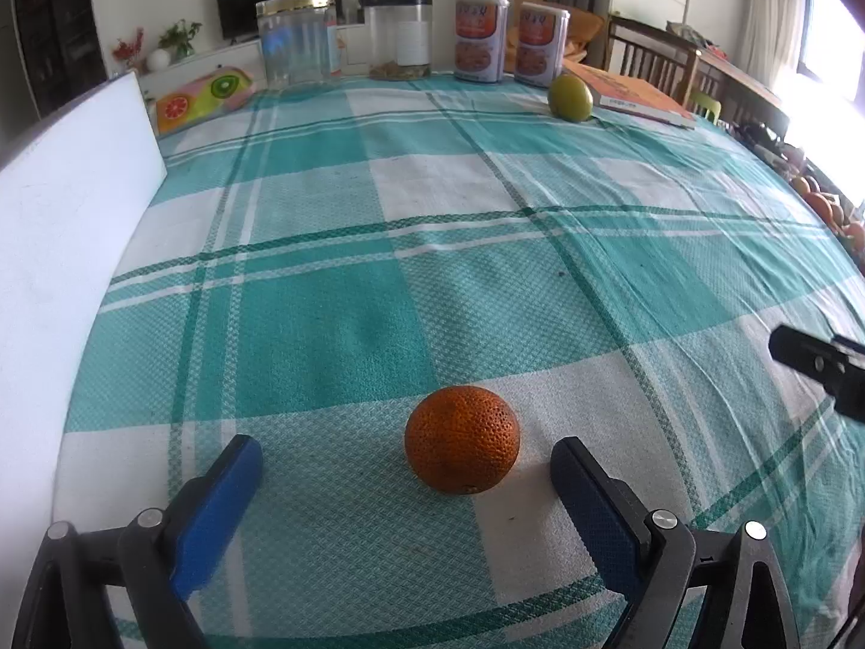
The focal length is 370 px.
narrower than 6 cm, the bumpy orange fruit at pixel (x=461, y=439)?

yep

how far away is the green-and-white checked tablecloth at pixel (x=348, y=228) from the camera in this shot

18.4 cm

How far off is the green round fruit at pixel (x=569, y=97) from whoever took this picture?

28.5 cm

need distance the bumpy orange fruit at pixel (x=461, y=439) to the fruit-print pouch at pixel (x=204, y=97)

43.0 cm

